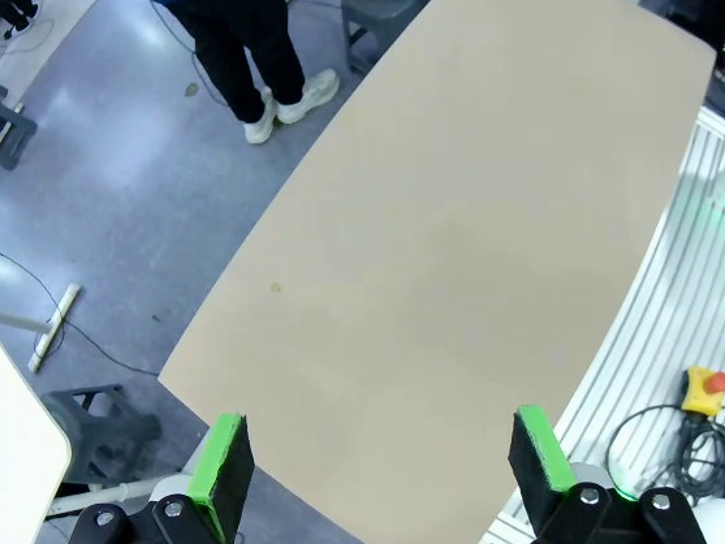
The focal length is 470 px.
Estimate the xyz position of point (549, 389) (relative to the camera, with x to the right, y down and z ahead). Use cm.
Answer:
(28.1, 17.6, 65.7)

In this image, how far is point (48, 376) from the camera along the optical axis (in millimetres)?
1860

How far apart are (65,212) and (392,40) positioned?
5.874 feet

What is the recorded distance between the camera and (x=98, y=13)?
8.499 ft

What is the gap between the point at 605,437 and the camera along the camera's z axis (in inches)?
29.15

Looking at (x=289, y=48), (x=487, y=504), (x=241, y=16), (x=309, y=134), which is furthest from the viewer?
(x=309, y=134)

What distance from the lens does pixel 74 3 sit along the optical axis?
9.007ft

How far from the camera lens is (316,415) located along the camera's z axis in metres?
0.71

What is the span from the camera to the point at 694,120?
0.72 meters

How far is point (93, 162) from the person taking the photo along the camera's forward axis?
214.1 cm

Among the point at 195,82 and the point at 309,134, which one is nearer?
the point at 309,134

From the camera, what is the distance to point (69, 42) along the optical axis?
8.431 feet

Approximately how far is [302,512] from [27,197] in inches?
88.34

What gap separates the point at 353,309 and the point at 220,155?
1475mm

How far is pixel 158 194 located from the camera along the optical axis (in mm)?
1980

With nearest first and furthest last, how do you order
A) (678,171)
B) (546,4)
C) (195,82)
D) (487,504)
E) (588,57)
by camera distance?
1. (487,504)
2. (678,171)
3. (588,57)
4. (546,4)
5. (195,82)

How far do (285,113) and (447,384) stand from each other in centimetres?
149.6

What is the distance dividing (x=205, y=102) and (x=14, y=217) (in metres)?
1.34

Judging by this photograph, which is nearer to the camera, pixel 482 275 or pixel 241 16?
pixel 482 275

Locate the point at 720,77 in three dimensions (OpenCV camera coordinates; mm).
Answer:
(1645, -933, 1606)

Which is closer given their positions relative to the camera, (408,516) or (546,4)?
(408,516)

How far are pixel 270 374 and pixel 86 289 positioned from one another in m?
1.64

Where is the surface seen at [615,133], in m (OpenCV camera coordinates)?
(0.452, -0.256, 0.744)
